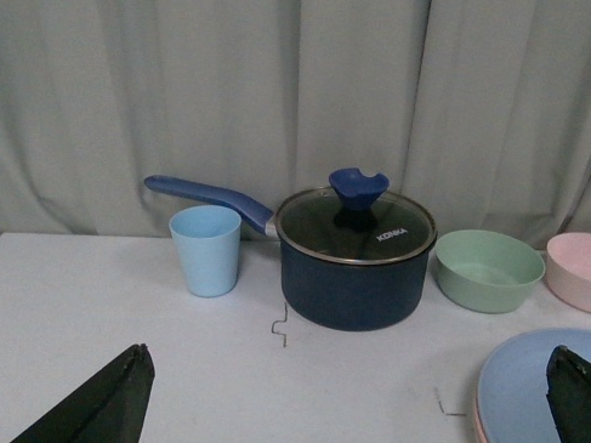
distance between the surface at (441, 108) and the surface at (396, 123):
2.0 inches.
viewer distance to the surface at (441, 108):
20.7 inches.
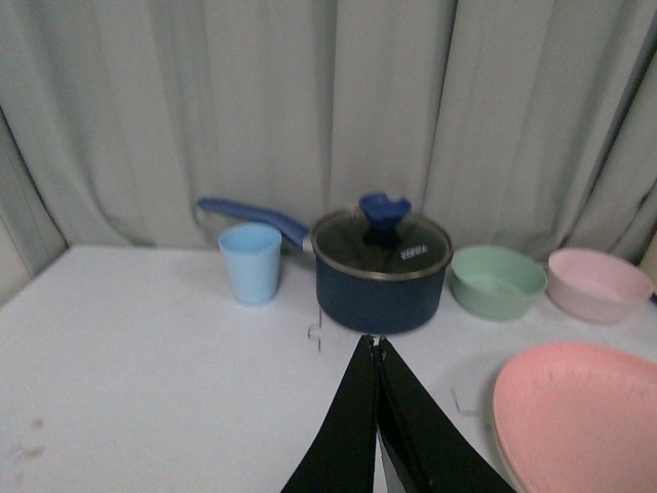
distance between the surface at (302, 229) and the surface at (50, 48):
14.0 inches.
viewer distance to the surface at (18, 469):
13.4 inches.
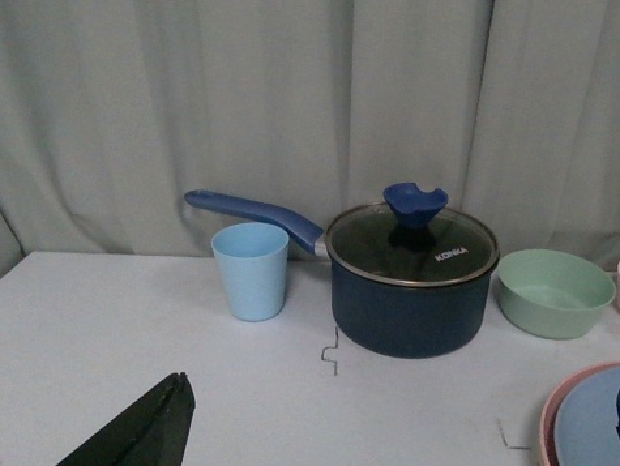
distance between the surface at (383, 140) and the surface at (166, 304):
11.6 inches.
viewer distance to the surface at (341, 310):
20.3 inches.
